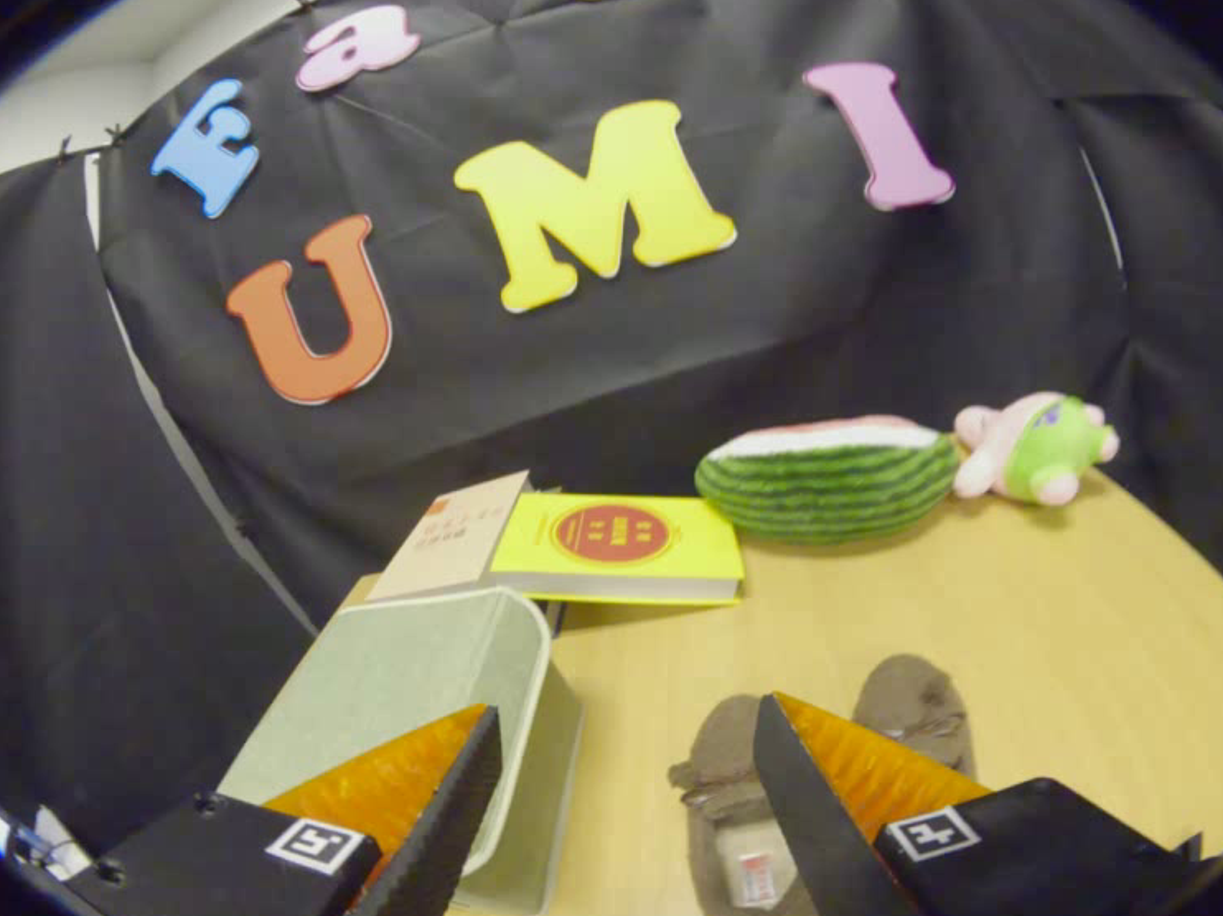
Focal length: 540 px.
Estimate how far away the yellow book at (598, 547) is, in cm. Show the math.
True size ≈ 26.9 cm
Edges: (499, 544), (739, 553)
Size in the image = √((739 - 499)² + (553 - 544)²) = 240 px
Depth = focal length · true size / size in the image = 540 · 26.9 / 240 = 60.5 cm
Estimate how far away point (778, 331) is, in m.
0.748
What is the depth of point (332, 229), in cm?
73.6
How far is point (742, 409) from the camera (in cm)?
80.3
